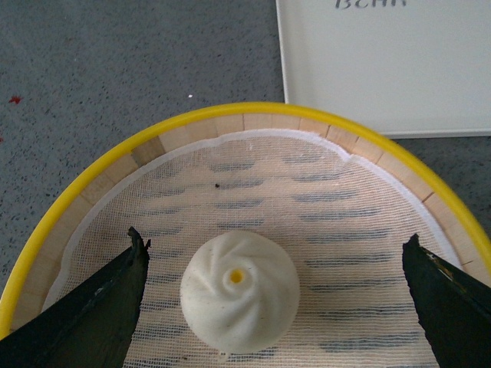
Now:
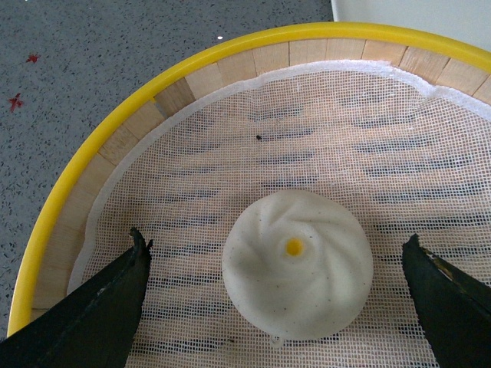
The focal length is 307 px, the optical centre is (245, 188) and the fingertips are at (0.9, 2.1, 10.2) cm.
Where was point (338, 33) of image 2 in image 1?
[280, 111]
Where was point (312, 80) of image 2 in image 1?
[262, 141]
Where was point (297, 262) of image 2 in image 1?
[238, 288]
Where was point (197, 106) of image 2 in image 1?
[167, 158]
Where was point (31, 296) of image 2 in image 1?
[9, 317]
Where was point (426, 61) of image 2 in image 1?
[343, 136]
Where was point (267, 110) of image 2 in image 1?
[225, 163]
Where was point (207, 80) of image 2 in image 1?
[176, 137]
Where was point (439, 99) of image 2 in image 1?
[354, 164]
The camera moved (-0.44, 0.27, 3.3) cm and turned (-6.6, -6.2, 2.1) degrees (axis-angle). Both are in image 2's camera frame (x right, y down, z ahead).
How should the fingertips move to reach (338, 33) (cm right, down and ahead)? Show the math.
In image 1: (280, 111)
Lens distortion: small
With the camera's turn undone = (280, 111) rotated by (6.6, 6.2, -2.1) degrees = (313, 68)
Shift in y = 68 - 33 = 35 px
Pixels from centre = 68 - 188 = -120 px
Depth = (focal length × move down - pixels from centre × move ahead) / shift = (307 × 0.27 - (-120) × 3.3) / 35 = (82.89 - (-396)) / 35 = 478.89 / 35 = 13.7 cm
Right of the camera = (x - centre x) × depth / focal length = (338 - 245) × 13.7 / 307 = 4.2 cm
Down from the camera = (y - centre y) × depth / focal length = (33 - 188) × 13.7 / 307 = -6.9 cm
From the fingertips = (right, down, depth) - fingertips = (4.2, -6.9, 13.7) - (0.9, 2.1, 10.2) = (3.3, -9.0, 3.5) cm
Would closing now pinch that exact spot? no
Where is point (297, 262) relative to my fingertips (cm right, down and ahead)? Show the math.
In image 1: (238, 288)
Lens distortion: small
With the camera's turn undone = (238, 288) rotated by (6.6, 6.2, -2.1) degrees = (274, 250)
Shift in x = 274 - 297 = -23 px
Pixels from centre = 274 - 245 = 29 px
Depth = (focal length × move right - pixels from centre × move ahead) / shift = (307 × (-0.44) - 29 × 3.3) / (-23) = (-135.08 - 95.7) / (-23) = -230.78 / (-23) = 10.0 cm
Right of the camera = (x - centre x) × depth / focal length = (297 - 245) × 10.0 / 307 = 1.7 cm
Down from the camera = (y - centre y) × depth / focal length = (262 - 188) × 10.0 / 307 = 2.4 cm
From the fingertips = (right, down, depth) - fingertips = (1.7, 2.4, 10.0) - (0.9, 2.1, 10.2) = (0.8, 0.3, -0.2) cm
Would closing now pinch that exact spot? yes
